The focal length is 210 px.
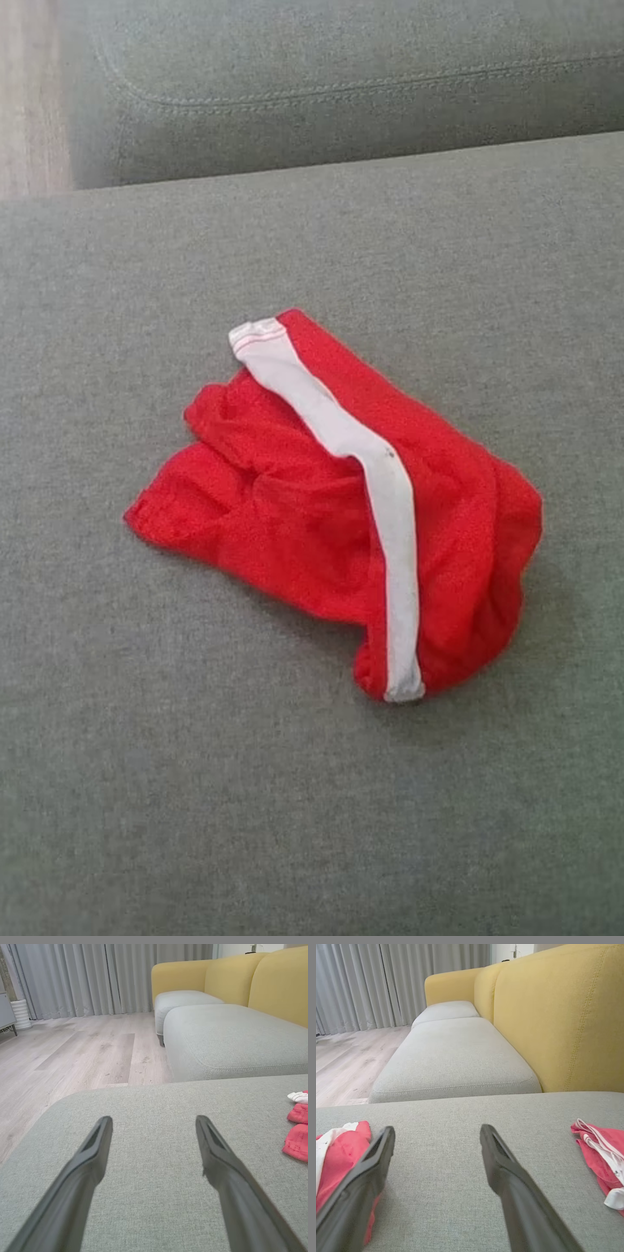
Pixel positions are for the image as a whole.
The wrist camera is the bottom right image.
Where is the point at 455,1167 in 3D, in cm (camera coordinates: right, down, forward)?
(-2.0, 10.1, 29.9)

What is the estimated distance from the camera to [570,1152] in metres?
0.334

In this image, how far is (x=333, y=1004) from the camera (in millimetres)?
3251

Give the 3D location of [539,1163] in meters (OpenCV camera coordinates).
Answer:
(0.098, 0.093, 0.311)

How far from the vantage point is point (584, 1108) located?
45.4cm

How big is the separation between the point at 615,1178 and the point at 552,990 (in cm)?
56.7

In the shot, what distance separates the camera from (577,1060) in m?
0.607

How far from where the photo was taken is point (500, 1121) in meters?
0.401

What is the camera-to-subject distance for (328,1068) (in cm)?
188.2

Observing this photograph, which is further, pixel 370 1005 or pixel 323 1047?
pixel 370 1005

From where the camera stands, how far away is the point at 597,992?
533mm

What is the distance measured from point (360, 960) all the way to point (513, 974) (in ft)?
10.075

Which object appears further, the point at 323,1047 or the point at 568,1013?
the point at 323,1047

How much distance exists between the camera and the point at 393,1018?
11.430ft

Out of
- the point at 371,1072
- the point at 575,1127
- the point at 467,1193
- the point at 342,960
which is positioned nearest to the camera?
the point at 467,1193

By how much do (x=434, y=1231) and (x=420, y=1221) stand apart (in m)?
0.019

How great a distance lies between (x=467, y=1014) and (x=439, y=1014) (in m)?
0.290
